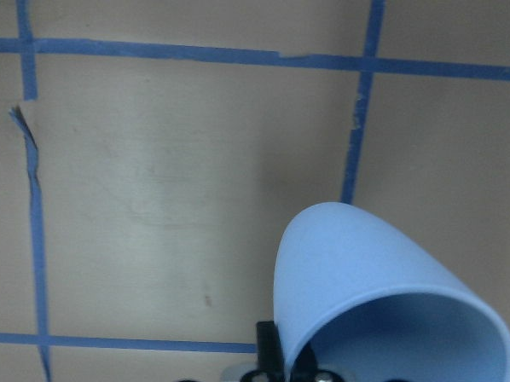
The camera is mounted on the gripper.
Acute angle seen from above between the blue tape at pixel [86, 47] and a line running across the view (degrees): 3
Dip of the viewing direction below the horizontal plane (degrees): 76
